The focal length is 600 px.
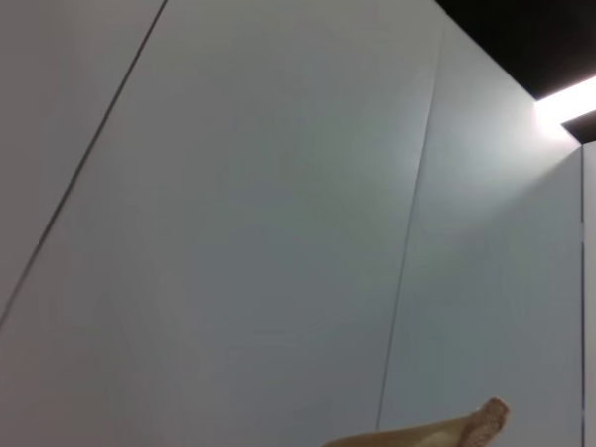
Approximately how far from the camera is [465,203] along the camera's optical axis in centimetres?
86.6

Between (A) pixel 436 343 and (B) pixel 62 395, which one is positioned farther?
(A) pixel 436 343

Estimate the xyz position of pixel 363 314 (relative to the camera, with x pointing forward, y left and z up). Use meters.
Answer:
(0.700, -0.075, -0.105)

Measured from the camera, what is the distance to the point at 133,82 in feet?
1.891

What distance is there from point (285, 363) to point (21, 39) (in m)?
0.387

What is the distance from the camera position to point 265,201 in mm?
647

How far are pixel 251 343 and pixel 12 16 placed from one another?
1.195 ft

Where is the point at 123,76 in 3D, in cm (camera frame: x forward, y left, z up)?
(57.1, 16.4, 13.8)

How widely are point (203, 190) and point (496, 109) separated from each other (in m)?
0.561

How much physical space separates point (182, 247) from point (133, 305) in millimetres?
73

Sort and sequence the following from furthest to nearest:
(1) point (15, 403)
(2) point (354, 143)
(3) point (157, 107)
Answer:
(2) point (354, 143), (3) point (157, 107), (1) point (15, 403)

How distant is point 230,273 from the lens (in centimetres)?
60.1

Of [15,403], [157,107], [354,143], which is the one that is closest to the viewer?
[15,403]

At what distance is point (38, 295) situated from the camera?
48.6 centimetres

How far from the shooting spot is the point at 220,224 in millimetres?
605

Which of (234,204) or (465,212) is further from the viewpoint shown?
(465,212)

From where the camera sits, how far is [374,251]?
736 millimetres

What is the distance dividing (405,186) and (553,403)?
396 millimetres

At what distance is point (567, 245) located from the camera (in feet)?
3.315

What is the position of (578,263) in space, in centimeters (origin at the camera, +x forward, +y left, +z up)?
(101.8, -46.3, -6.7)

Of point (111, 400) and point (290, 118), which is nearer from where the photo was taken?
point (111, 400)

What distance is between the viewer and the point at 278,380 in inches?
23.96

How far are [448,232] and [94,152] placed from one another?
48.9 cm
